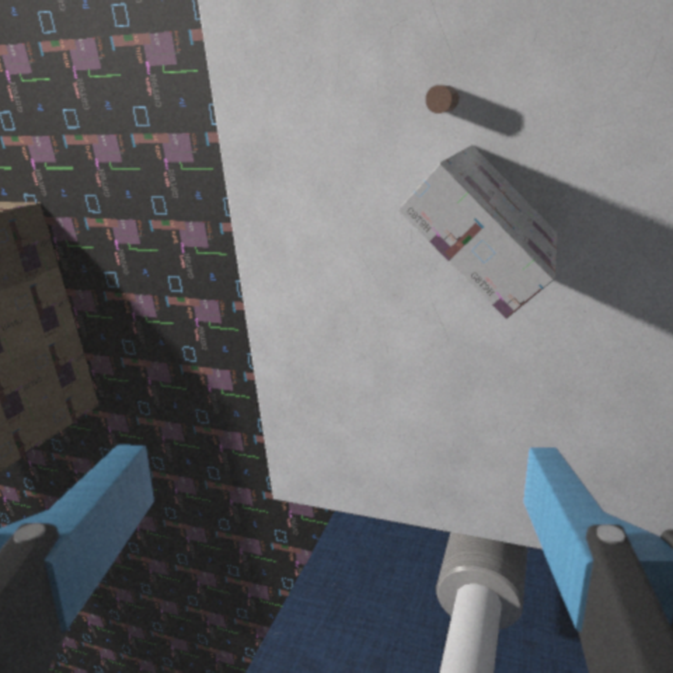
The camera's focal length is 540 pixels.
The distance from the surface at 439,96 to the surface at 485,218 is 118mm.
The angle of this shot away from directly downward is 33 degrees.
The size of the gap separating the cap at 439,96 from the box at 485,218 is 28mm.
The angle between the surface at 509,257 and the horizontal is 0 degrees.
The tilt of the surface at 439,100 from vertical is 90 degrees.
